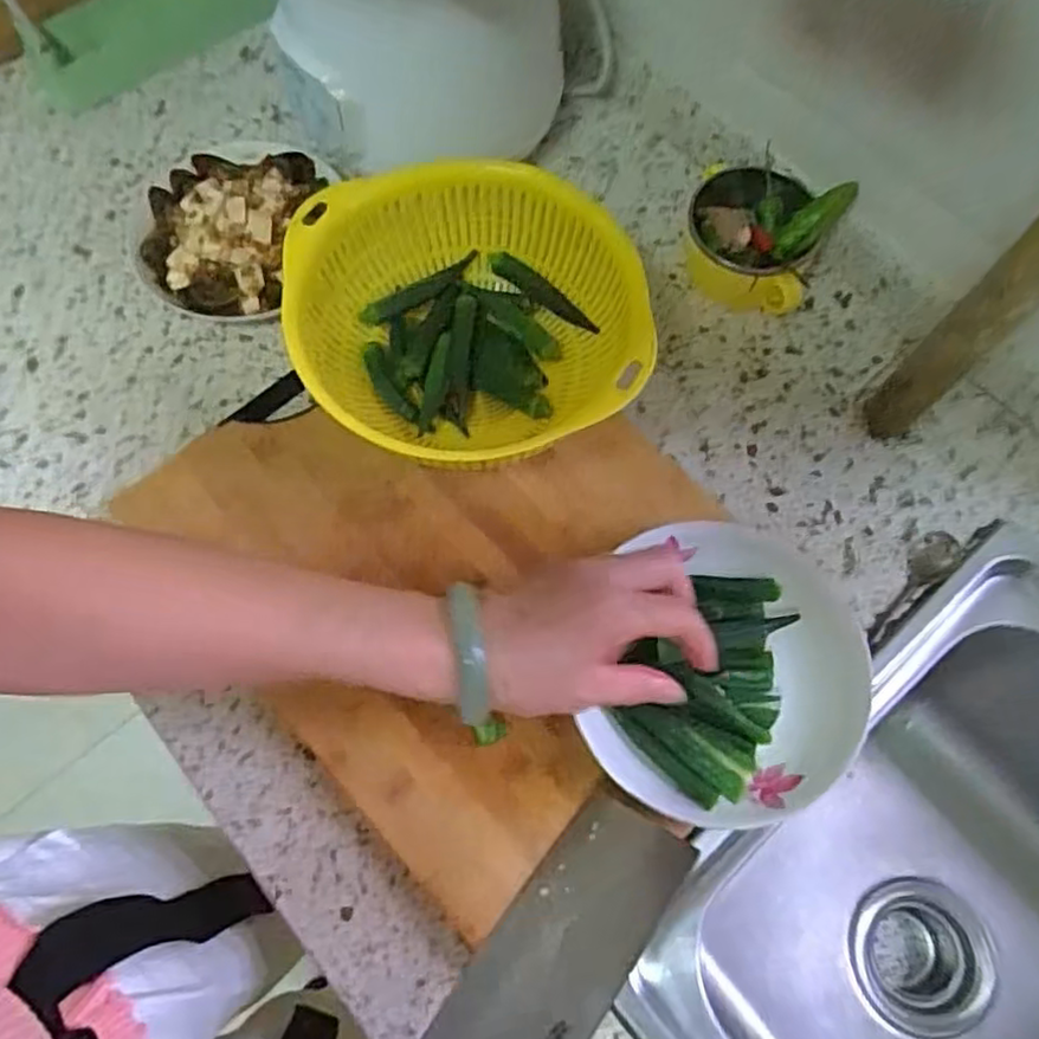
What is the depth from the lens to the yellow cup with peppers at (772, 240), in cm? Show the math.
Opposite edges: (689, 203), (854, 203)
Real size parallel to the image plane ≈ 12.1 cm
Size in the image = 854 - 689 = 165 px
Focal length ≈ 790 px
Distance from the camera = focal length × real size / size in the image = 790 × 12.1 / 165 = 57.9 cm
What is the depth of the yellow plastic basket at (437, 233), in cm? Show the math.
Opposite edges: (281, 317), (654, 317)
Real size parallel to the image plane ≈ 23.8 cm
Size in the image = 654 - 281 = 373 px
Distance from the camera = focal length × real size / size in the image = 790 × 23.8 / 373 = 50.4 cm
